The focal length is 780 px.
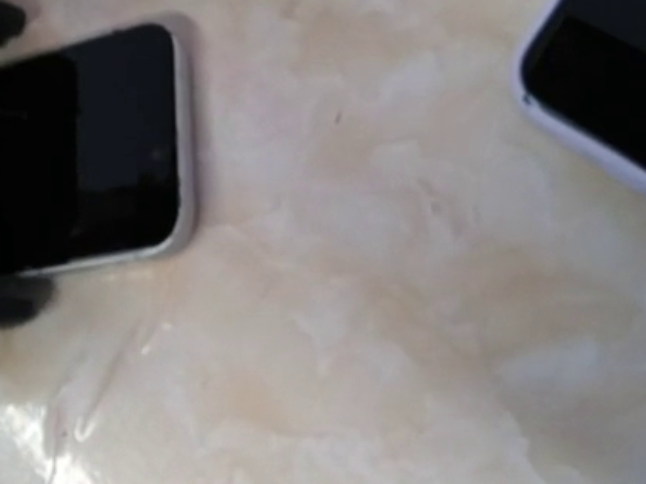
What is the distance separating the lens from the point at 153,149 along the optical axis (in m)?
0.21

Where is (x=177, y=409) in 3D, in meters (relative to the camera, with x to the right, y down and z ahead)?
(-0.039, 0.045, 0.207)

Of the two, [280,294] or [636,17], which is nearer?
[636,17]

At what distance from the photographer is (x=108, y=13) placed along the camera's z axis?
23.8 cm

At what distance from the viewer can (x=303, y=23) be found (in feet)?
0.71

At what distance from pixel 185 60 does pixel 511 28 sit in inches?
3.65

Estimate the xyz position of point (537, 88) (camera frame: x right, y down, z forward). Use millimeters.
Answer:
(52, -37, 184)

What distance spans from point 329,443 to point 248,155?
80 mm

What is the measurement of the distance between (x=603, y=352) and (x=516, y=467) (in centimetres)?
3.4

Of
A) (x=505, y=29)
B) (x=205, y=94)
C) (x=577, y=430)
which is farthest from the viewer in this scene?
(x=205, y=94)

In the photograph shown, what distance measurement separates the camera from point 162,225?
20.7 centimetres

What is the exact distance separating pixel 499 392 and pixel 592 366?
2.3 cm

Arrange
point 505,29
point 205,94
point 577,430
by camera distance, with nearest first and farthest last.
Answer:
point 577,430
point 505,29
point 205,94

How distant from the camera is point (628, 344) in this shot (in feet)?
0.59

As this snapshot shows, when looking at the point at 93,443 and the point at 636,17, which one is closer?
the point at 636,17

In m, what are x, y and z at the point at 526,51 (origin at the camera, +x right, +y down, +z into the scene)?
(0.050, -0.046, 0.187)

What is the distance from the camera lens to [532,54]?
186 mm

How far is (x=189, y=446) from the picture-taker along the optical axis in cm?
20.4

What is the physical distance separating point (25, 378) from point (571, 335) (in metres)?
0.15

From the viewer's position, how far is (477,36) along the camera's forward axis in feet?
0.67

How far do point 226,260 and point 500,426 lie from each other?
0.08m

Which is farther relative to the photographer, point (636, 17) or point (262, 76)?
point (262, 76)

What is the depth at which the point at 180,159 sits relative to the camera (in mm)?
211
